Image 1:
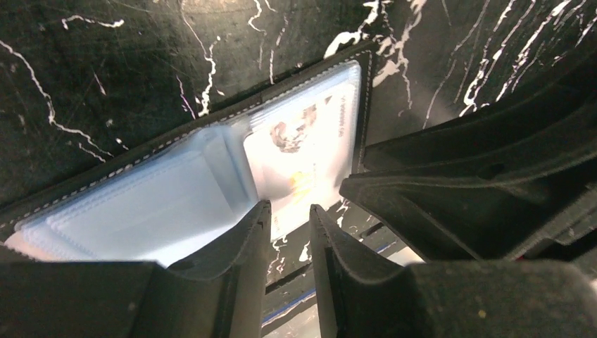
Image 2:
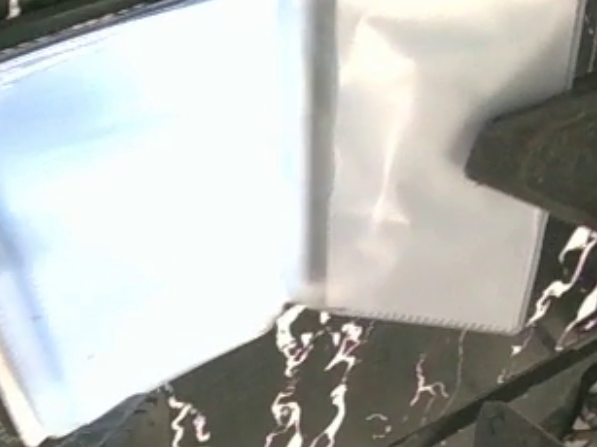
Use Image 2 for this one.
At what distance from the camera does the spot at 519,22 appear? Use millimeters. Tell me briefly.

I'd estimate 177 millimeters.

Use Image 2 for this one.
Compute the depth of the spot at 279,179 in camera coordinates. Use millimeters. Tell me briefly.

It's roughly 200 millimeters from the lens.

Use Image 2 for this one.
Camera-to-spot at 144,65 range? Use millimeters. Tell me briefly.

Roughly 166 millimeters.

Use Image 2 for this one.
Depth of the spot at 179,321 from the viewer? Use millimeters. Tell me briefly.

I'd say 209 millimeters.

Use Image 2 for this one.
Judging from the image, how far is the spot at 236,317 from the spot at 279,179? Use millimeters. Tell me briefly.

Close to 44 millimeters.

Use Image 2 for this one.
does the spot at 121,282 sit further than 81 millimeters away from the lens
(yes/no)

Yes.

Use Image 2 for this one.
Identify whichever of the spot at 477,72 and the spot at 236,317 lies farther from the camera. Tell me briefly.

The farther one is the spot at 236,317.

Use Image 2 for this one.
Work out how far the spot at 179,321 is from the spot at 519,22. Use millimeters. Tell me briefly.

Just about 105 millimeters.

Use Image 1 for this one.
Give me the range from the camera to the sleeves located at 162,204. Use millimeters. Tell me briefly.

122 millimeters.

